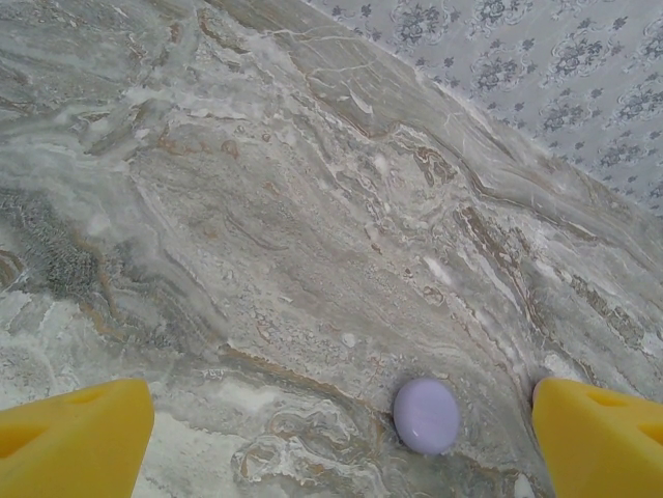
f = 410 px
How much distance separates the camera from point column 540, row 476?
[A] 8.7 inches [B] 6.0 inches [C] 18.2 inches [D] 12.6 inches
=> D
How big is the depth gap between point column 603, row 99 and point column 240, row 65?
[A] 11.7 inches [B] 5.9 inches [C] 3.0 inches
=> B
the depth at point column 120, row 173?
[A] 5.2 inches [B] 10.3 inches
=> B
